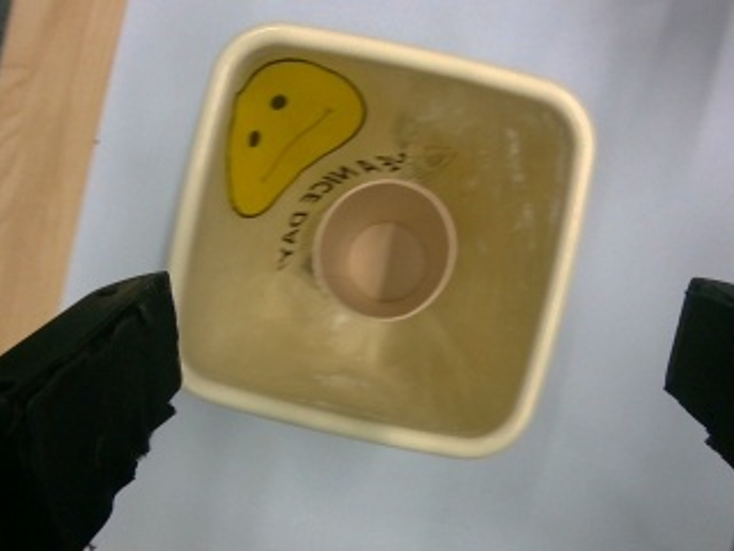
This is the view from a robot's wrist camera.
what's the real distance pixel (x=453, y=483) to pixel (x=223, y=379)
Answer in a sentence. The distance is about 0.208 metres.
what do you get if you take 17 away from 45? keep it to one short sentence 45 minus 17 is 28.
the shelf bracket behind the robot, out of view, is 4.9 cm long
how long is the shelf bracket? it's 4.9 cm long
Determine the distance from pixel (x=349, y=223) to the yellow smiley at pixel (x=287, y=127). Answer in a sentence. It comes to 0.093 metres.
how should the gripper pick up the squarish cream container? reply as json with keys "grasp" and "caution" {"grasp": "close the jaws gently on opposite outer sides", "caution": "keep it upright so whatever is inside doesn't tip out"}
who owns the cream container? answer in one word unknown
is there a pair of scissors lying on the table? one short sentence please no, there are no scissors in view.
